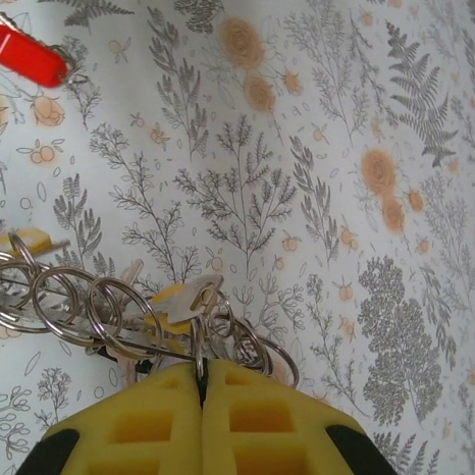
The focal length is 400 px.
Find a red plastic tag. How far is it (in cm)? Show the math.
Position in the image: (7, 46)
Edge pixels: (15, 71), (33, 38)
Apparent span = sqrt((33 - 15)^2 + (71 - 38)^2) = 38 px
Real span ≈ 2.2 cm
Depth = focal length * real span / apparent span = 400 * 2.2 / 38 = 23.2 cm
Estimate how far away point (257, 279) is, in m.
0.292
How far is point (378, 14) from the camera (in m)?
0.396
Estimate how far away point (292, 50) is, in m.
0.335
